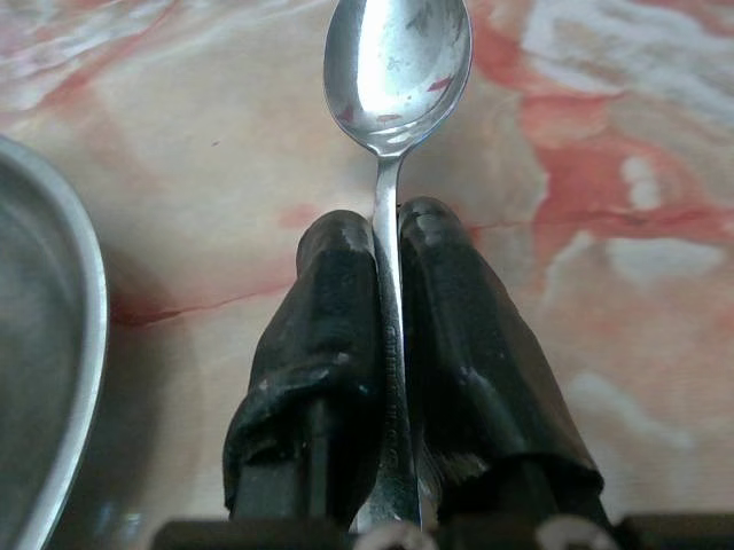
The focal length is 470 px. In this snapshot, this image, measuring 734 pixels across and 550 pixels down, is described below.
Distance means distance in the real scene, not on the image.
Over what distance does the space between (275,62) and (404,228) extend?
0.16 m

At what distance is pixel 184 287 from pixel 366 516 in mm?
98

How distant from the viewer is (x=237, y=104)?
196 millimetres

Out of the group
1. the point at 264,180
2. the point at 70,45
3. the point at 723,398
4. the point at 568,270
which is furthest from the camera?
the point at 70,45

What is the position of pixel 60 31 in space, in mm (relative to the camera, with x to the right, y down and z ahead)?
(-164, -129, 252)

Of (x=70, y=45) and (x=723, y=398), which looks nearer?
(x=723, y=398)

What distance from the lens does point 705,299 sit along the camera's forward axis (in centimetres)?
12.9

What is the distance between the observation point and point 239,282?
0.14 meters

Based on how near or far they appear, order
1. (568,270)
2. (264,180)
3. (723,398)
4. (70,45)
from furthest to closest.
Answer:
(70,45) → (264,180) → (568,270) → (723,398)

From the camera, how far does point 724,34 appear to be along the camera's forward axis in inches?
7.98

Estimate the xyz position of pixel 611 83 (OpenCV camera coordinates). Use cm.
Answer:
(10.2, -7.7, 19.1)

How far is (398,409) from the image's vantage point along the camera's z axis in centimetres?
7.1

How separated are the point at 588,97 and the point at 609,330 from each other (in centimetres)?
10.7

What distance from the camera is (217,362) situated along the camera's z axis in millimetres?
128

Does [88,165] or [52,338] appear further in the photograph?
[88,165]

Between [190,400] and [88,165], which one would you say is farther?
[88,165]

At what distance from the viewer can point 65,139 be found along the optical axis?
0.642 ft

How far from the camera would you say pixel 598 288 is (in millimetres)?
135

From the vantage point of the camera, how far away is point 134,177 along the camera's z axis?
0.18m

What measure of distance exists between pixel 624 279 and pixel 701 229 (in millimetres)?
33

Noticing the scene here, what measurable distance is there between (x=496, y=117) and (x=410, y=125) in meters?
0.08

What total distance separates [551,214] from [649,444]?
7.4 centimetres

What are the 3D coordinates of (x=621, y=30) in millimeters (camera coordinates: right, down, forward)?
(117, -109, 211)
